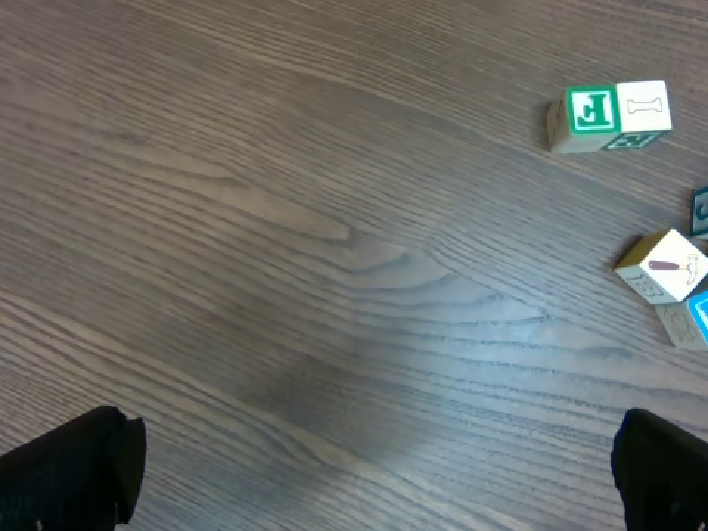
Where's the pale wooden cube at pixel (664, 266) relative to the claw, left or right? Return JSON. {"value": "right"}
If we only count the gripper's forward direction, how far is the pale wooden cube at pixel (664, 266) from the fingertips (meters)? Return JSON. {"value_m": 0.168}
